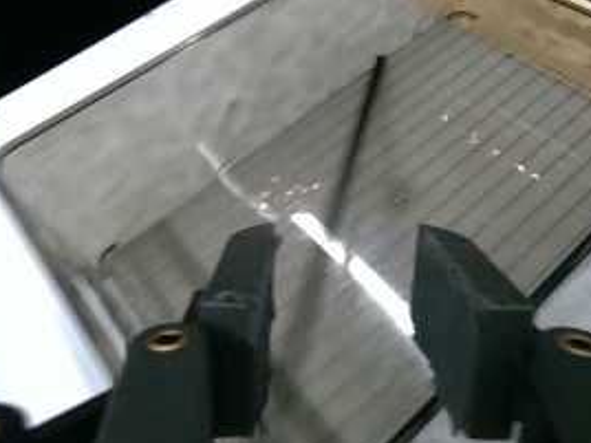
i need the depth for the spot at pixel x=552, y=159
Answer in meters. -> 0.226 meters
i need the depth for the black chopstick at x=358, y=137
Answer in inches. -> 9.8 inches
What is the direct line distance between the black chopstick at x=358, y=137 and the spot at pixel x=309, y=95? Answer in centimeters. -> 3.5 centimeters
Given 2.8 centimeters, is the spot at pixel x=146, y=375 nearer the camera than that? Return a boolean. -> false
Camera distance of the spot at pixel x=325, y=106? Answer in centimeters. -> 26.2 centimeters
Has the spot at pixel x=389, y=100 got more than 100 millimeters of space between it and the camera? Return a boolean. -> true
